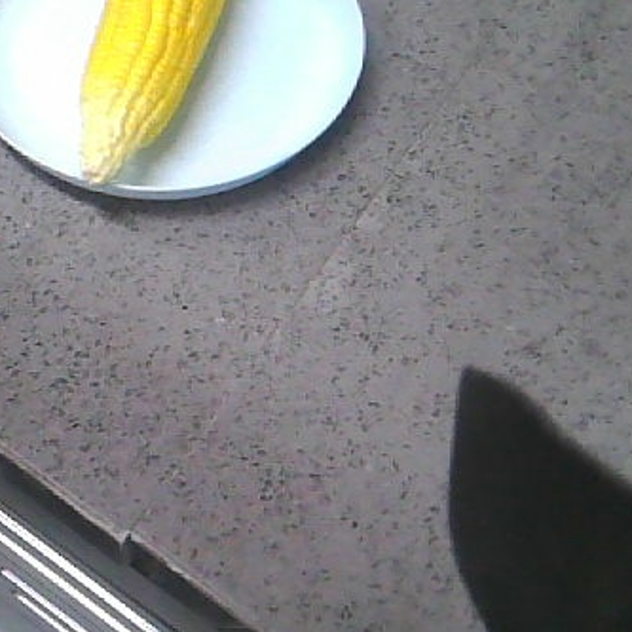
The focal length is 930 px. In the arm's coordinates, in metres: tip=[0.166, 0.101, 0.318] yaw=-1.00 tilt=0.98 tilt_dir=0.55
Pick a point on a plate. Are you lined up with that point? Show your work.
Plate: pixel (278, 71)
Going straight down, the gripper lands: below the picture
Offset right in the picture: about 0.043 m
Offset up in the picture: about 0.262 m
Picture right, in the arm's axes = (cos(yaw), sin(yaw)) = (cos(-1.00), sin(-1.00)) = (0.540, -0.841)
Picture up, in the arm's axes = (-sin(yaw), cos(yaw)) = (0.841, 0.540)
Move = offset right * picture right + offset up * picture up = 0.043 * (0.540, -0.841) + 0.262 * (0.841, 0.540) = (0.244, 0.105) m
New position = tip + move = (0.166, 0.101) + (0.244, 0.105) = (0.410, 0.206) m
Distance to move = sqrt(0.244^2 + 0.105^2) = 0.266 m
Lined up (within 0.02 m)? 0.266 >= 0.02, so no
